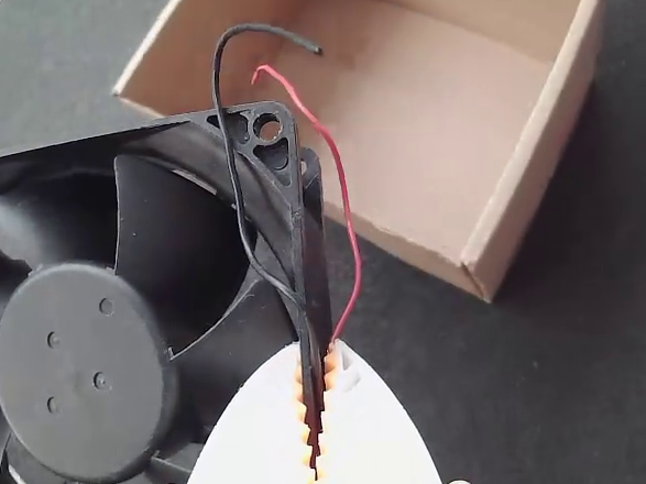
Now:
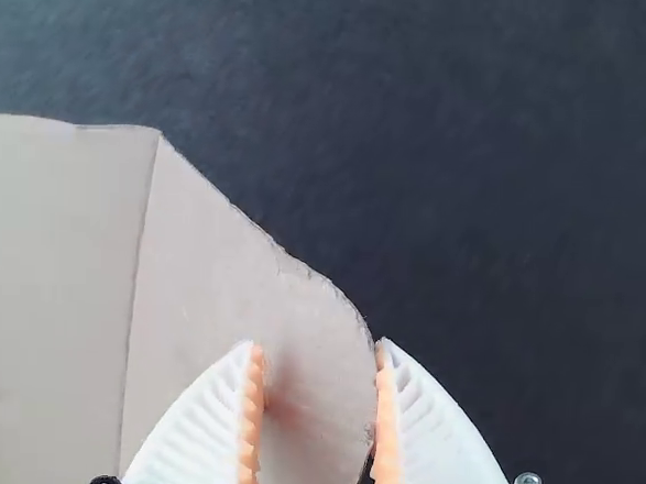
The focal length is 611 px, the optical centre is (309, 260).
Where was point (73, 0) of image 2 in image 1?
out of view
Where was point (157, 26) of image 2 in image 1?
out of view
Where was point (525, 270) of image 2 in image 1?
out of view
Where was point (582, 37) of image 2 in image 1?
out of view
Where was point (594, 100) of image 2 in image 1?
out of view
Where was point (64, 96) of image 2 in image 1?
out of view
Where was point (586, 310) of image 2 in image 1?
out of view
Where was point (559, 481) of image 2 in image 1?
out of view
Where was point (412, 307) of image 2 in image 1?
out of view
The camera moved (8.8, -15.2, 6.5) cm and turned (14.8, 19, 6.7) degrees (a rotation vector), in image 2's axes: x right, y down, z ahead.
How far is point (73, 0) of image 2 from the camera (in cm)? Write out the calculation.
Same point in image 1: out of view, so can't triangulate
Estimated depth: about 40.7 cm
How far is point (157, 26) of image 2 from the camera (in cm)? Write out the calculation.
Same point in image 1: out of view, so can't triangulate
Estimated depth: about 38.2 cm
